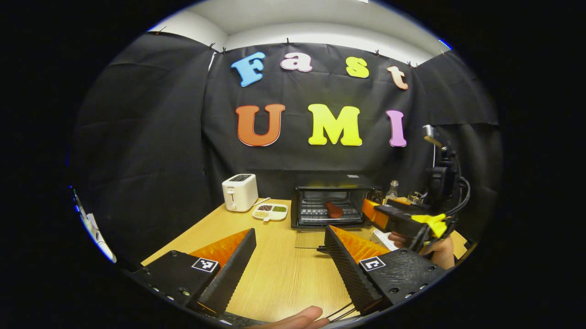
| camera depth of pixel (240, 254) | 9 cm |
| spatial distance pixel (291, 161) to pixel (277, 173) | 11 cm |
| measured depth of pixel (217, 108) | 75 cm |
